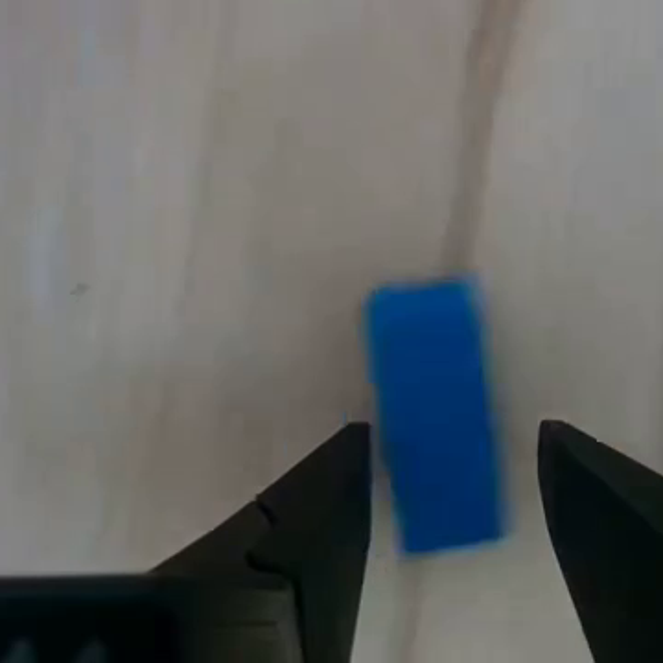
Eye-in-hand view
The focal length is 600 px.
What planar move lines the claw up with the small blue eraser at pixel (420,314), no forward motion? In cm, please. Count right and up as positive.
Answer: (-0.5, 2.2)
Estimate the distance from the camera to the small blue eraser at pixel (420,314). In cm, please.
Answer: 10.9
